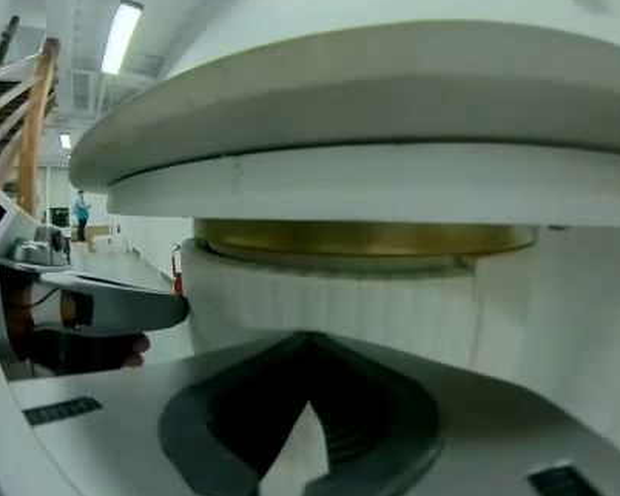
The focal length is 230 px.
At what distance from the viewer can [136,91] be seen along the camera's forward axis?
244.8 cm

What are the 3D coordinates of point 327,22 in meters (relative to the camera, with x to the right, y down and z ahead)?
(0.060, -0.838, 0.642)

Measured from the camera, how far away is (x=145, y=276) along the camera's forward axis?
2.305m

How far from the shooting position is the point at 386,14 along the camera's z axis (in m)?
0.504

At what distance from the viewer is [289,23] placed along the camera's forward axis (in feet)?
2.492

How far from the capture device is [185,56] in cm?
153.9

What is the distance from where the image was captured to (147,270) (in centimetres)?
251.4

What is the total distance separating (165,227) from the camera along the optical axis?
2023mm

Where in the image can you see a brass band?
(364, 242)

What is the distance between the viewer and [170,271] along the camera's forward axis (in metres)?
2.054
